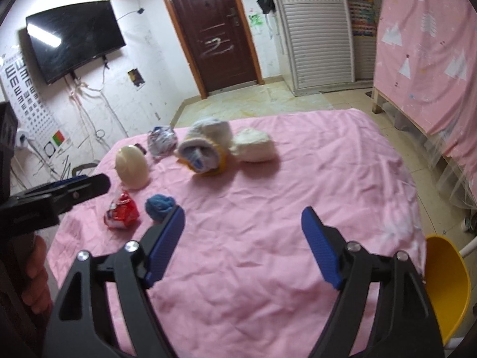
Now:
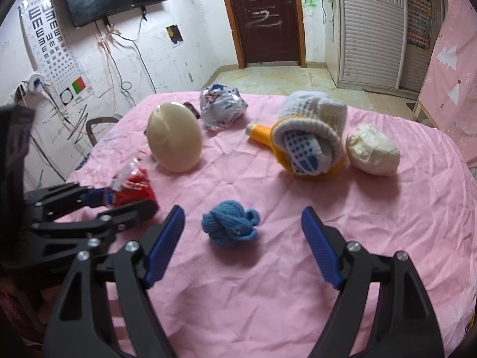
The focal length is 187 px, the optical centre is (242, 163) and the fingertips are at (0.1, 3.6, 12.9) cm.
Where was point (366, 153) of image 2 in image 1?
[236, 148]
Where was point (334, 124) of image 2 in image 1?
[216, 136]
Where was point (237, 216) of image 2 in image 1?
[159, 199]
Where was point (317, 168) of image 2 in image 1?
[203, 166]
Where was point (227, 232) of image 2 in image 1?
[154, 208]
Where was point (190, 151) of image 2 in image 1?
[142, 174]
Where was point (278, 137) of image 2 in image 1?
[181, 154]
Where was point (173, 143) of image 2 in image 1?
[131, 171]
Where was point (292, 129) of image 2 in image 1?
[185, 147]
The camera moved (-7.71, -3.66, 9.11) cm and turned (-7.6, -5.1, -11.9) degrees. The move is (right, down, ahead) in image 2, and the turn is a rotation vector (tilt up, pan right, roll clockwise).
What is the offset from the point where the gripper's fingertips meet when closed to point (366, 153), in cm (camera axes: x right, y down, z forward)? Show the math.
Same point in image 1: (236, 148)
Lens distortion: too large to triangulate
Depth ≈ 12.1 cm
Right of the camera ≈ 9.6 cm
Down from the camera ≈ -0.8 cm
From the fingertips = (right, down, depth) − fingertips = (9.6, -0.8, 12.1) − (0.1, 3.6, 12.9) = (9.5, -4.4, -0.8) cm
Between the fingers? no
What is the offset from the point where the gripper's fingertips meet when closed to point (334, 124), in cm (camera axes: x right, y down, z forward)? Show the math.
Same point in image 1: (216, 136)
Lens distortion: too large to triangulate
Depth ≈ 13.6 cm
Right of the camera ≈ 7.5 cm
Down from the camera ≈ -3.2 cm
From the fingertips = (right, down, depth) − fingertips = (7.5, -3.2, 13.6) − (0.1, 3.6, 12.9) = (7.4, -6.8, 0.7) cm
Between the fingers? no
